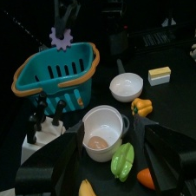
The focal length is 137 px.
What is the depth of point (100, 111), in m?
0.41
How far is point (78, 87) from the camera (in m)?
0.41
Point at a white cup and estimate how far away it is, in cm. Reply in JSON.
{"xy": [102, 130], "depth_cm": 41.4}
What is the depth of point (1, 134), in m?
0.47
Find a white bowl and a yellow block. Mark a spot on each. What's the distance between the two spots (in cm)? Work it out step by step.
White bowl: at (126, 87), depth ≈ 51.4 cm
Yellow block: at (158, 74), depth ≈ 49.6 cm
Gap across the image ≈ 11.6 cm
Depth gap = 51.4 - 49.6 = 1.8 cm
Distance = √(gap across the image² + depth gap²) = √(11.6² + 1.8²) = 11.7 cm
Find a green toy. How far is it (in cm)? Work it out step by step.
Pixel: (121, 159)
Opposite edges: (112, 156), (132, 165)
Apparent size = √((132 - 112)² + (165 - 156)²) = 22 px
Physical size ≈ 4.8 cm
Distance from the camera = focal length × physical size / apparent size = 137 × 4.8 / 22 = 29.9 cm
